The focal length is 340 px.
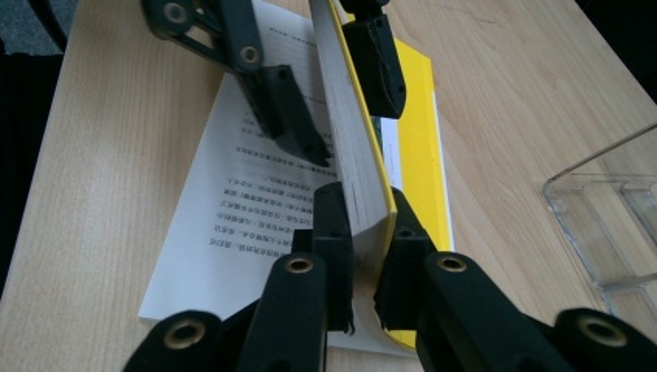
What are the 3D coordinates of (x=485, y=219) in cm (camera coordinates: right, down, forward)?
(10.6, 2.3, 22.6)

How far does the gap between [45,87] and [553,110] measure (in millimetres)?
430

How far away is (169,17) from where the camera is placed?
0.300ft

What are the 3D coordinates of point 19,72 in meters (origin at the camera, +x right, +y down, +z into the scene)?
(-0.218, -0.080, 0.237)

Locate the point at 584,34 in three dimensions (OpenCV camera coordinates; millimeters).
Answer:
(347, -203, 451)

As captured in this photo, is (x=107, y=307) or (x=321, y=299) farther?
(x=107, y=307)

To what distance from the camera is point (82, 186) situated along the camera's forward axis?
6.02 inches

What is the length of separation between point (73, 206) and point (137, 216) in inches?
1.01

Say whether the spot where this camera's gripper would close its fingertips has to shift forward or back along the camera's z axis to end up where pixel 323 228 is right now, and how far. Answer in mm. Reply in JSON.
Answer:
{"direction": "back", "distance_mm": 33}

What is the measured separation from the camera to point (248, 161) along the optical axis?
0.611 ft

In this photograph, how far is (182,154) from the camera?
0.177 meters

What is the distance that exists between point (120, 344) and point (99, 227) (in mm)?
51

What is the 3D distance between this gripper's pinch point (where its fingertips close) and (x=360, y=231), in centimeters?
3.4

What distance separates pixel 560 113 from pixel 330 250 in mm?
349

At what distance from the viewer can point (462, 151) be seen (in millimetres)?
252

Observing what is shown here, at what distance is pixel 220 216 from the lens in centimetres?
16.7

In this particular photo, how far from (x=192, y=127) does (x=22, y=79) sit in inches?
6.03

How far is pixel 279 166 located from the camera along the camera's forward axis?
191 millimetres

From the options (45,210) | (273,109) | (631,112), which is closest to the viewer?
(273,109)

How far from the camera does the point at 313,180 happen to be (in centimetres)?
19.5

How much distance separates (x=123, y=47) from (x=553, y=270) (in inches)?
12.08

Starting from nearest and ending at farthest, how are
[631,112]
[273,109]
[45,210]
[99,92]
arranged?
[273,109]
[45,210]
[99,92]
[631,112]

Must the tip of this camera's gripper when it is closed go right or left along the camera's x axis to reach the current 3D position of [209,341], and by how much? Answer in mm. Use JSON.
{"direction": "left", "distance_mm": 28}

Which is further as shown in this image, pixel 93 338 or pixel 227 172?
pixel 227 172

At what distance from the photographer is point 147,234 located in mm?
152

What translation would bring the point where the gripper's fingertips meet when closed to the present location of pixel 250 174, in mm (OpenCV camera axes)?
(-51, -13, 71)

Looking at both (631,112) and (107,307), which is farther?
(631,112)
